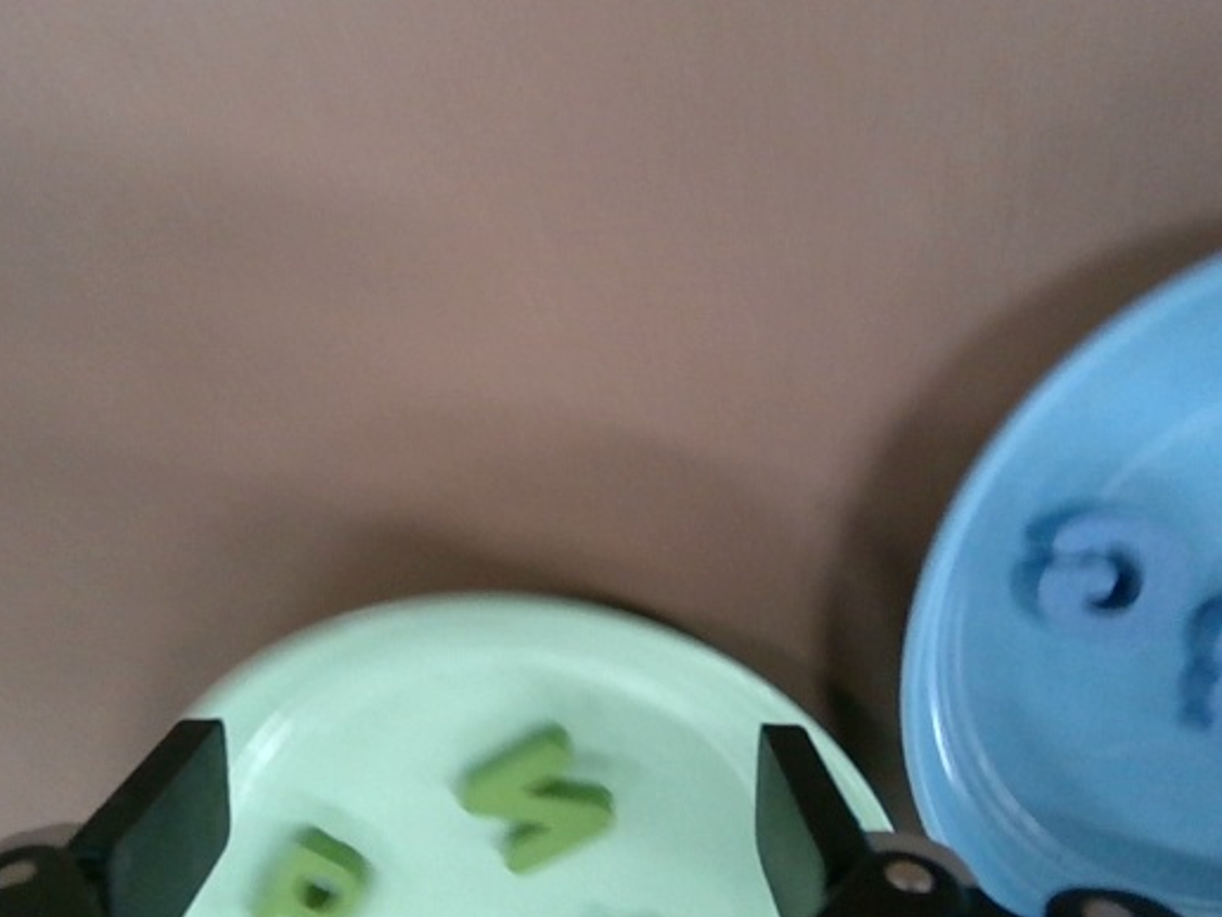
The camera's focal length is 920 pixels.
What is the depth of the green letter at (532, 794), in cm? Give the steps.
Physical size ≈ 3.1 cm
Edge pixels: (504, 752), (568, 848)
Size in the image = √((568 − 504)² + (848 − 752)²) = 115 px
Depth = focal length × physical size / size in the image = 920 × 3.1 / 115 = 24.8 cm
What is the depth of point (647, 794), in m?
0.24
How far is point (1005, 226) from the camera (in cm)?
20.2
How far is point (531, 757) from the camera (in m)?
0.23
